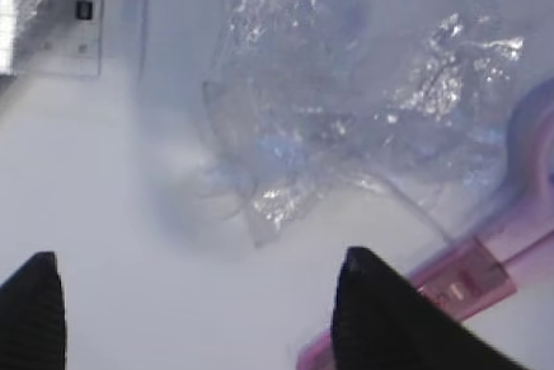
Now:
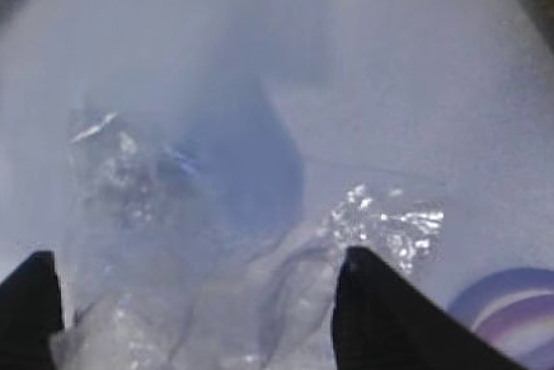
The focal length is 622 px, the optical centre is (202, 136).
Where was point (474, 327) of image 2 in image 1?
out of view
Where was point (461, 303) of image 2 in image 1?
[544, 115]
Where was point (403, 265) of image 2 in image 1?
[488, 82]
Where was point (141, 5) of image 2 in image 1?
out of view
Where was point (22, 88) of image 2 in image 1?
out of view
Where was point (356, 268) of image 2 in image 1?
on the gripper
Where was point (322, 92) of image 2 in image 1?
out of view
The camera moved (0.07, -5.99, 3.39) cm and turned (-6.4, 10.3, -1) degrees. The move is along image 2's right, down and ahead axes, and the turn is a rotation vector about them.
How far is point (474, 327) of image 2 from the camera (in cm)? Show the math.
In image 1: out of view, so can't triangulate
Estimated depth ~ 13.8 cm
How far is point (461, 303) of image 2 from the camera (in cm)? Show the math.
In image 1: (544, 115)
Lens distortion: small
Without the rotation = (544, 115) rotated by (6.4, -10.3, 1) degrees = (413, 54)
Parallax in y = 54 - 303 = -249 px
Pixels from centre = 54 - 136 = -82 px
Depth = (focal length * move down - pixels from centre * move ahead) / parallax = (622 * (-5.99) - (-82) * 3.39) / (-249) = (-3725.78 - (-277.98)) / (-249) = -3447.8 / (-249) = 13.8 cm
